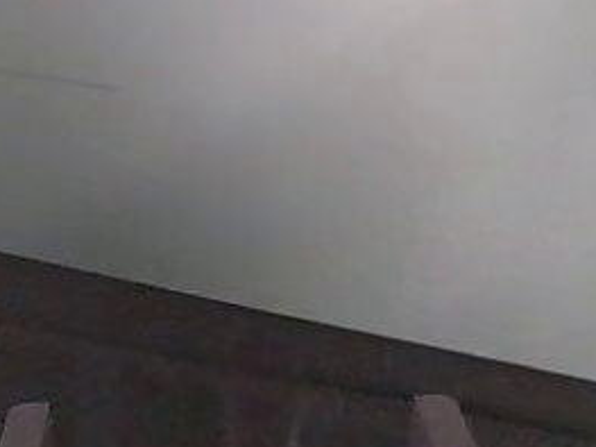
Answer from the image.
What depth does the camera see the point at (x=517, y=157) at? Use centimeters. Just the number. 65.6
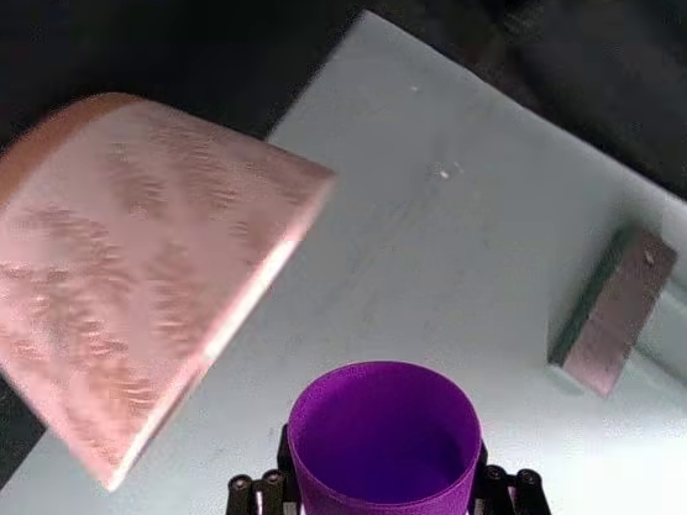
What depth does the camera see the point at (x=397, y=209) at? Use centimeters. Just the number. 73.3
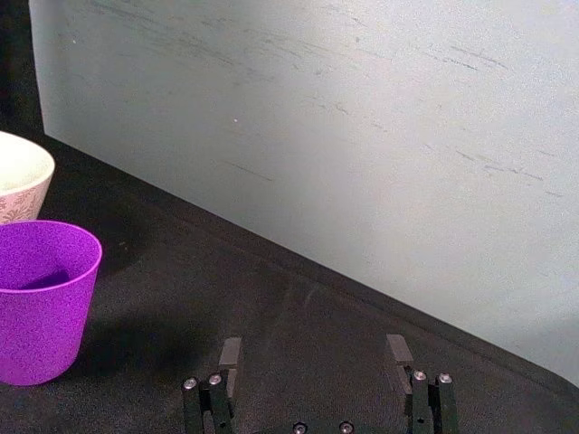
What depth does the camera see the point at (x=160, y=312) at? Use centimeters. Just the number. 29.8
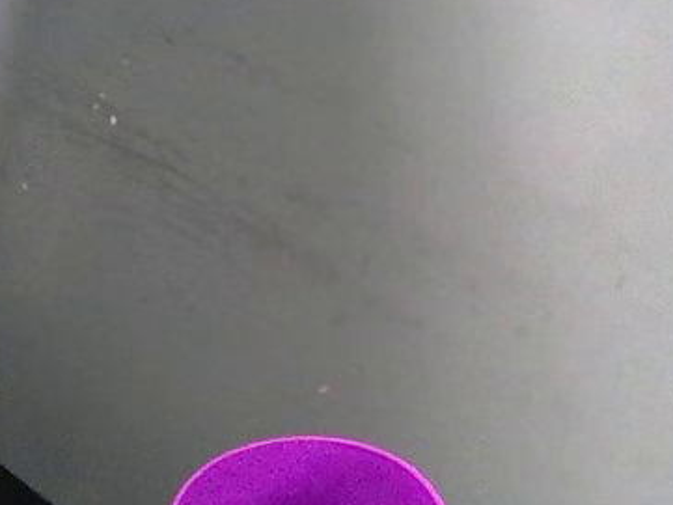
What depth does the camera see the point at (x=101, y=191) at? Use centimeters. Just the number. 76.6
